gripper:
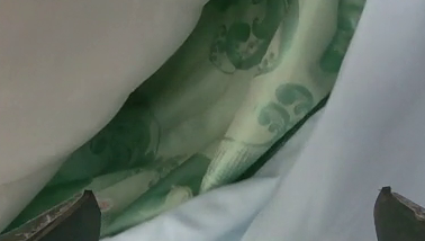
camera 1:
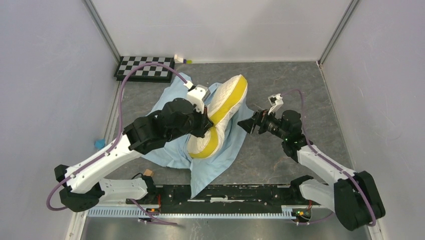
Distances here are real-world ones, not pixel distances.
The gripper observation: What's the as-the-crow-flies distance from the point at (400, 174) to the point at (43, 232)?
18.8 cm
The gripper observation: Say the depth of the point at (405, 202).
12.4 cm
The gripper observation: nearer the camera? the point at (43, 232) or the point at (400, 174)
the point at (43, 232)
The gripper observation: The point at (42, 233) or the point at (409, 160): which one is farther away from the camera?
the point at (409, 160)
